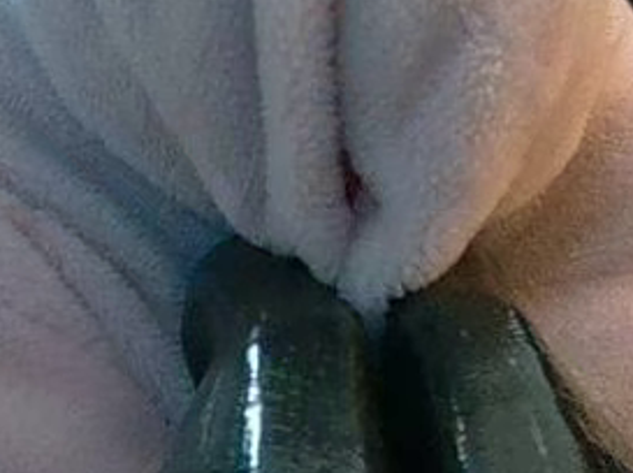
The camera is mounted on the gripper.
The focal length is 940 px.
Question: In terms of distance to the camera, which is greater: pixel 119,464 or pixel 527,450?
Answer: Pixel 119,464 is further away.

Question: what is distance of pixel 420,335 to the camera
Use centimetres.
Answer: 7.4 centimetres, roughly.

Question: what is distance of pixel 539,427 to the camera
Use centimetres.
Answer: 6.6 centimetres.

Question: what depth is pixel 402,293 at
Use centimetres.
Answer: Its depth is about 8.0 centimetres.

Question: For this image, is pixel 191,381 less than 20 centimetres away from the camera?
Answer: yep

